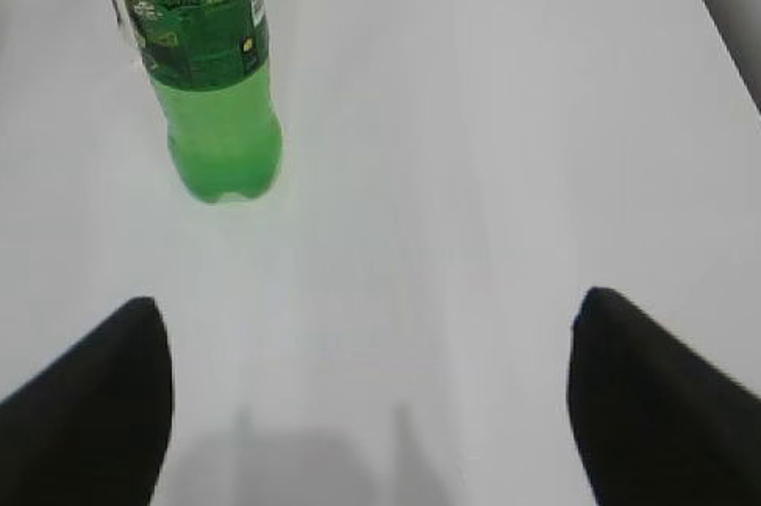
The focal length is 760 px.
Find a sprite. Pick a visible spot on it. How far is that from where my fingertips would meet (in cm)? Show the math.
Where the fingertips would meet: at (375, 355), depth ≈ 12.1 cm
Sprite: at (196, 36), depth ≈ 30.2 cm
Ahead = object depth - fingertip depth = 30.2 - 12.1 = 18.1 cm
Right of the fingertips ≈ -7.2 cm
Down from the fingertips ≈ -8.8 cm
Straight-line distance = √(ahead² + right² + down²) = √(18.1² + (-7.2)² + (-8.8)²) = 21.4 cm
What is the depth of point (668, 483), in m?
0.087
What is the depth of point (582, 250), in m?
0.395
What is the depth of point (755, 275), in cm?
38.2
